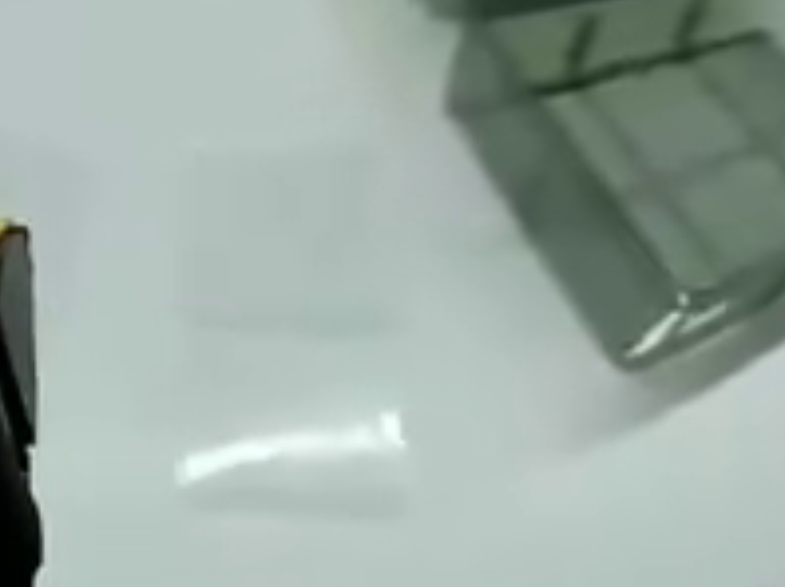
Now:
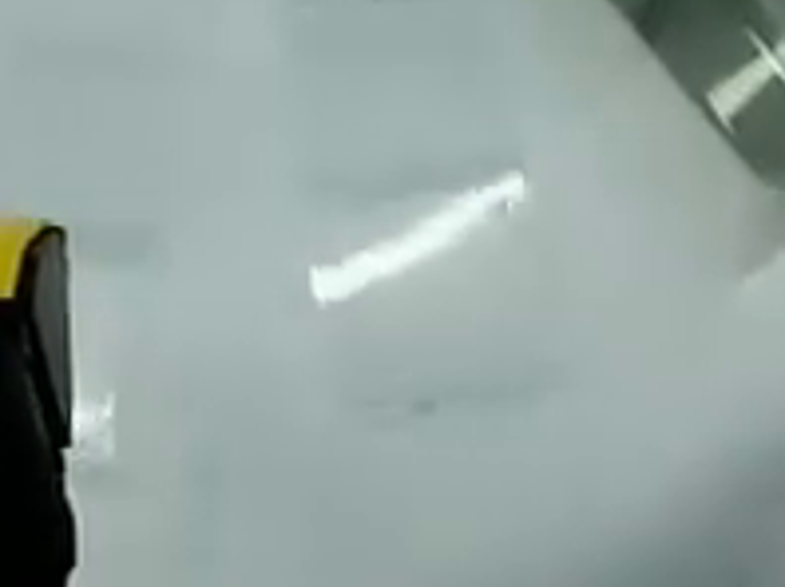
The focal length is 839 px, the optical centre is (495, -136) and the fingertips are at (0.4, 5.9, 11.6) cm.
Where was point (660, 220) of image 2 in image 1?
[517, 391]
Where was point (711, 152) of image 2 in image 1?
[575, 340]
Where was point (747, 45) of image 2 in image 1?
[624, 250]
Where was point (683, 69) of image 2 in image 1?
[558, 265]
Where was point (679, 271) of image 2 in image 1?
[529, 438]
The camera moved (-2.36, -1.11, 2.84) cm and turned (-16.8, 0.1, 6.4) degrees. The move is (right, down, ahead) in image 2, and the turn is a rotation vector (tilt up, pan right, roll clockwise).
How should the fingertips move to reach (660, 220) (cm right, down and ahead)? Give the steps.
Same point in image 1: (517, 391)
Lens distortion: too large to triangulate
Depth by eye ~ 18.6 cm
Right of the camera ~ 3.9 cm
Down from the camera ~ 8.5 cm
Offset = (right, down, depth) - fingertips = (3.9, 8.5, 18.6) - (0.4, 5.9, 11.6) = (3.5, 2.6, 7.0) cm
Is that point where the fingertips would close? no
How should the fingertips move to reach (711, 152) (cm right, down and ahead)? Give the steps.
Same point in image 1: (575, 340)
Lens distortion: noticeable, but triangulation still works here
Without the rotation = (575, 340) rotated by (16.8, -0.1, -6.4) degrees = (599, 44)
Disparity in x = 599 - 711 = -112 px
Pixels from centre = 599 - 495 = 104 px
Depth = (focal length * move right - pixels from centre * move ahead) / disparity = (839 * (-2.36) - 104 * 2.84) / (-112) = (-1980.04 - 295.36) / (-112) = -2275.4 / (-112) = 20.3 cm
Right of the camera ~ 5.6 cm
Down from the camera ~ 7.5 cm
Offset = (right, down, depth) - fingertips = (5.6, 7.5, 20.3) - (0.4, 5.9, 11.6) = (5.2, 1.6, 8.7) cm
Is that point where the fingertips would close? no
